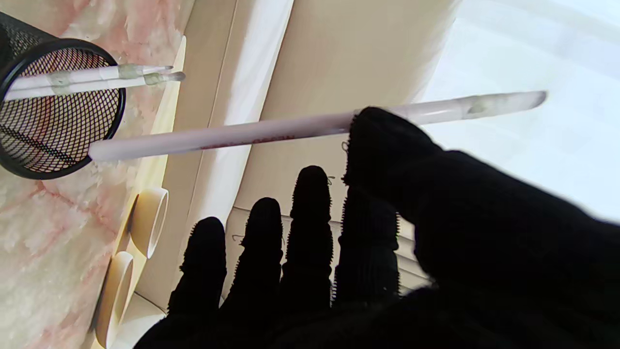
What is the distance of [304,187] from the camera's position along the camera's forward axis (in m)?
0.126

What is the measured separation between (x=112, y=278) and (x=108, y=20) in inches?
17.90

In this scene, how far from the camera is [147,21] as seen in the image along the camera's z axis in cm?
32.9

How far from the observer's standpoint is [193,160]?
0.429 m

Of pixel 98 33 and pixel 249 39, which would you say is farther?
pixel 249 39

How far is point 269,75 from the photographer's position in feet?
1.328

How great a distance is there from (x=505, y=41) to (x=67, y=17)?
517 millimetres

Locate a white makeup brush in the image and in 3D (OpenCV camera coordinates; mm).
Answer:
[271, 130], at (-13, -18, 112)

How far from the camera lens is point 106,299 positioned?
51.1 centimetres

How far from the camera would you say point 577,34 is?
355 mm

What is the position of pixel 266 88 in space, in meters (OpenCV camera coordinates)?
(-0.053, -0.131, 0.409)

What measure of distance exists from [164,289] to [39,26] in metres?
0.421

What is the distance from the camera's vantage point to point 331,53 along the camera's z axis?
1.252 ft

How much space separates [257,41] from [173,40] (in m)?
0.125

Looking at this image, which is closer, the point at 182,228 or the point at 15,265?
the point at 15,265

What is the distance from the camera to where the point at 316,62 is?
15.29 inches

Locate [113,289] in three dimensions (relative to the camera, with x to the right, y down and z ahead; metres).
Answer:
(-0.358, 0.221, 0.500)

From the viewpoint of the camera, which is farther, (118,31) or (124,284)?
(124,284)
